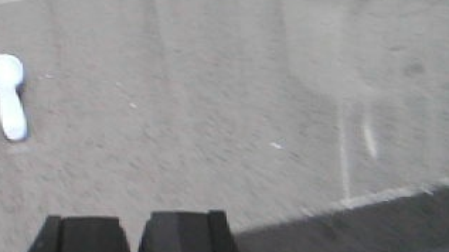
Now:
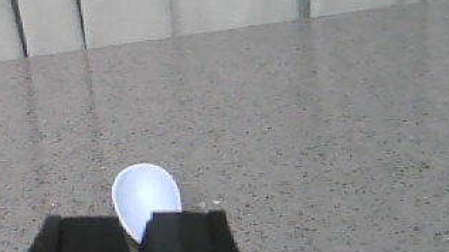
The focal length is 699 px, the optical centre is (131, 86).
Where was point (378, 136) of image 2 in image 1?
[159, 39]
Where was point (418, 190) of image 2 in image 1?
[168, 60]
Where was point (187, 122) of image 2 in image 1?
[42, 41]
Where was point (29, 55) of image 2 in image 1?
out of view
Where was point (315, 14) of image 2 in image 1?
out of view
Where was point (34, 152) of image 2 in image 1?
out of view
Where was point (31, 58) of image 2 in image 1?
out of view
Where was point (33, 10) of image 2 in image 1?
out of view
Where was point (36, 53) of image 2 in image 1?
out of view
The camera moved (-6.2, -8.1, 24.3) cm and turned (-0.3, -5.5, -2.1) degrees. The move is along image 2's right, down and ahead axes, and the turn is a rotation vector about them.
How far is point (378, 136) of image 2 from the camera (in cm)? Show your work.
In image 1: (159, 39)
Lens distortion: small
Corrected for the turn = (159, 39) rotated by (0.3, 5.5, 2.1) degrees = (228, 37)
Disparity in x = 228 - 378 = -150 px
Pixels from centre = 228 - 131 = 97 px
Depth = (focal length * move right - pixels from centre * move ahead) / disparity = (699 * (-6.2) - 97 * 24.3) / (-150) = (-4333.8 - 2357.1) / (-150) = -6690.9 / (-150) = 44.6 cm
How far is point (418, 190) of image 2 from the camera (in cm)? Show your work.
In image 1: (168, 60)
Lens distortion: small
Corrected for the turn = (168, 60) rotated by (0.3, 5.5, 2.1) degrees = (237, 59)
Disparity in x = 237 - 418 = -181 px
Pixels from centre = 237 - 131 = 106 px
Depth = (focal length * move right - pixels from centre * move ahead) / disparity = (699 * (-6.2) - 106 * 24.3) / (-181) = (-4333.8 - 2575.8) / (-181) = -6909.6 / (-181) = 38.2 cm
